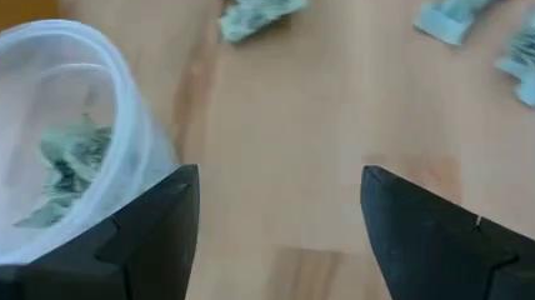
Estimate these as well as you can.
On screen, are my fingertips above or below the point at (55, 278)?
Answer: above
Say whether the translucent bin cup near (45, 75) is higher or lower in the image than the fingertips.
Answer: higher
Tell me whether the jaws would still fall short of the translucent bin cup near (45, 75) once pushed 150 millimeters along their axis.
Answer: no
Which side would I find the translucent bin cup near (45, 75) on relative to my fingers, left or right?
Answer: left
